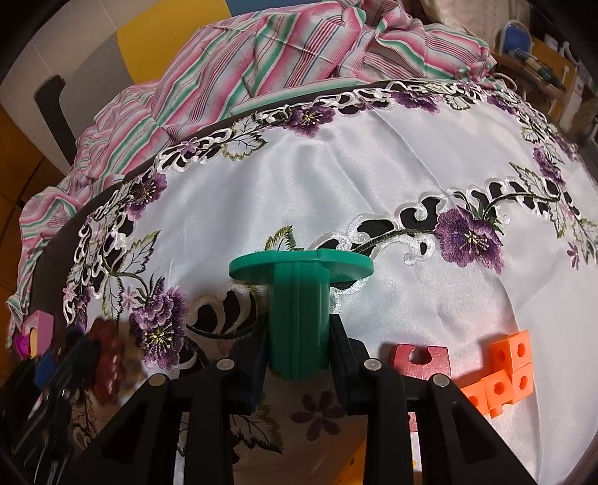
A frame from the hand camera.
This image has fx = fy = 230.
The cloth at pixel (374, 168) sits 16.0 centimeters from the camera.
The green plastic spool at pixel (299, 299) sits 9.8 centimeters from the camera.
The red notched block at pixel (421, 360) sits 9.5 centimeters from the camera.
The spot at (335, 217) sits 14.9 centimeters from the camera.
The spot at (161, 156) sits 21.0 centimeters from the camera.
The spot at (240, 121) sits 22.1 centimeters from the camera.
